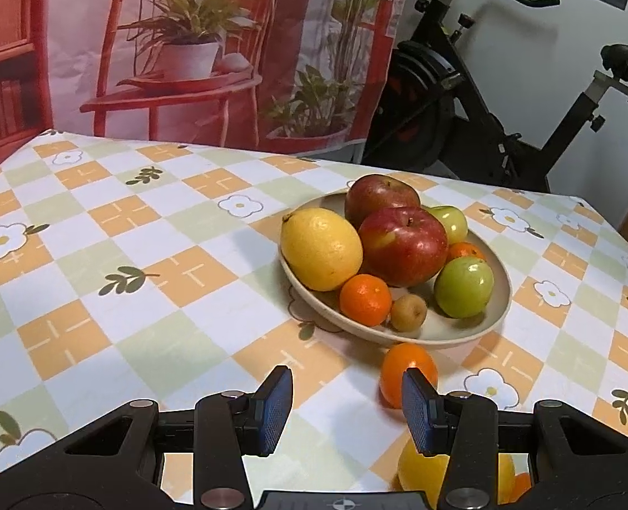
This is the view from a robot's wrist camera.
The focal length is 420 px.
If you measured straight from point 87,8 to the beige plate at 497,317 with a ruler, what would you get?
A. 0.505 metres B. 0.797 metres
B
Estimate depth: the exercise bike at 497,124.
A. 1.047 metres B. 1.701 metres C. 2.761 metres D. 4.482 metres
A
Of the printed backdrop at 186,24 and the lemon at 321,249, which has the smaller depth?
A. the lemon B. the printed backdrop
A
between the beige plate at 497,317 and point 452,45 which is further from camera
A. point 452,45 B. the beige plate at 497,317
A
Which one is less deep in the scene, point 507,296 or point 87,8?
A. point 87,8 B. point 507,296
B
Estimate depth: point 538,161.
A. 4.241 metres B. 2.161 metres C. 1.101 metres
C
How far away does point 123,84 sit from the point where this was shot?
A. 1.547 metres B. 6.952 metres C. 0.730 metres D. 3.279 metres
C
